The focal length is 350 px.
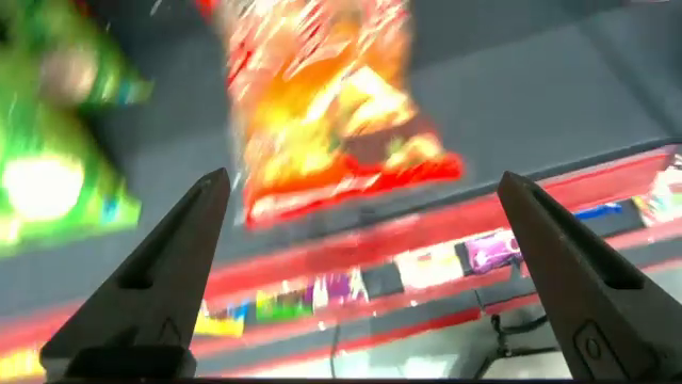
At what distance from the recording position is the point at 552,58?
1.009 feet

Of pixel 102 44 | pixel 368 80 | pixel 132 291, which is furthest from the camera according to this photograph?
pixel 102 44

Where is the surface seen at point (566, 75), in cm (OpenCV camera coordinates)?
(19.3, -10.7, 29.9)

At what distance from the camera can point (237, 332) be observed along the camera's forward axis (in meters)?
0.640

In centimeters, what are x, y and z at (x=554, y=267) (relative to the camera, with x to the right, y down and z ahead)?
(6.0, 1.9, 9.8)

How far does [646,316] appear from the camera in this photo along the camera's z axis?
0.074 metres

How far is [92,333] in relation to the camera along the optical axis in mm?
68

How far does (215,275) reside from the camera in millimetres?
286

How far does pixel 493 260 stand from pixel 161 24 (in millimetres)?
611

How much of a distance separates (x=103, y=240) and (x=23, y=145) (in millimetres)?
94

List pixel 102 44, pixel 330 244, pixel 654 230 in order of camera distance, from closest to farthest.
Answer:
pixel 330 244, pixel 102 44, pixel 654 230

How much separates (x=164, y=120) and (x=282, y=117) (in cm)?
16.7

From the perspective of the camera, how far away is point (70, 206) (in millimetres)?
285

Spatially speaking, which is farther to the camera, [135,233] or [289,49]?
[135,233]

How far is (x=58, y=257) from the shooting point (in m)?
0.309

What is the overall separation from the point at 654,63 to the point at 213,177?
363 millimetres

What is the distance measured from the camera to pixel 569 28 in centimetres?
31.7

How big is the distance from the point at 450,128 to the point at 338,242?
134 millimetres

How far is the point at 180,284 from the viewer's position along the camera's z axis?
3.45 inches

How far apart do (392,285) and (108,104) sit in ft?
1.674

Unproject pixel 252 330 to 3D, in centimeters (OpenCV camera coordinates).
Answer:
(-16.2, 23.9, 64.7)

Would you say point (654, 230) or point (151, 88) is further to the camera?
point (654, 230)
